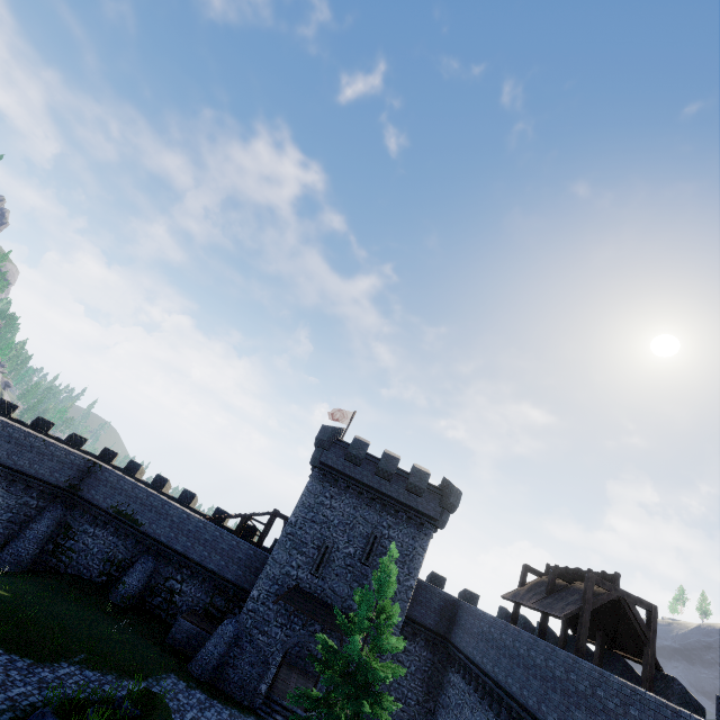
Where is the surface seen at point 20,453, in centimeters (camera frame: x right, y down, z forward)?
(-2492, 690, 2645)

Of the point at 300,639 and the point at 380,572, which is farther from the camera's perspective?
the point at 300,639

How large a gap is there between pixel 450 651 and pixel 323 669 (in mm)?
12702

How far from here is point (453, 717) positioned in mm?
21094

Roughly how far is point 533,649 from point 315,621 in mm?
13494

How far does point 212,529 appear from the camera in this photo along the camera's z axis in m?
28.0

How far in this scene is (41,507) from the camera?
90.2 feet

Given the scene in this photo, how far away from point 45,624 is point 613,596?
27569 millimetres

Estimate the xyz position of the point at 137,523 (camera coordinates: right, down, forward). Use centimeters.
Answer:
(-1715, 1263, 2778)

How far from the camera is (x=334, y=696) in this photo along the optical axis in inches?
611

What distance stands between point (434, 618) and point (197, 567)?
17.9m

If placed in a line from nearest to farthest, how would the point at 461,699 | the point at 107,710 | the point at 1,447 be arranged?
the point at 107,710 → the point at 461,699 → the point at 1,447

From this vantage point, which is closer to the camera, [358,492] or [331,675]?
[331,675]

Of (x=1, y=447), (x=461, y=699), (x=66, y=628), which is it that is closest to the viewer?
(x=66, y=628)

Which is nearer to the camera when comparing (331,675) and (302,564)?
(331,675)

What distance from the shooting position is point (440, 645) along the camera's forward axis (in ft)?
84.3

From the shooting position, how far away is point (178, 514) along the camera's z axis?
2828cm

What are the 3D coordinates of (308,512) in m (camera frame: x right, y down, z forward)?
(-3.73, 11.10, 26.22)

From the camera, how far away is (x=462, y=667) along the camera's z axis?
22188 mm

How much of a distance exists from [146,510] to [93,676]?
12825mm

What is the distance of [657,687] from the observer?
14773mm

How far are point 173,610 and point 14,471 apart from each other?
50.6ft

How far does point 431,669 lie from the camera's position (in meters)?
25.1
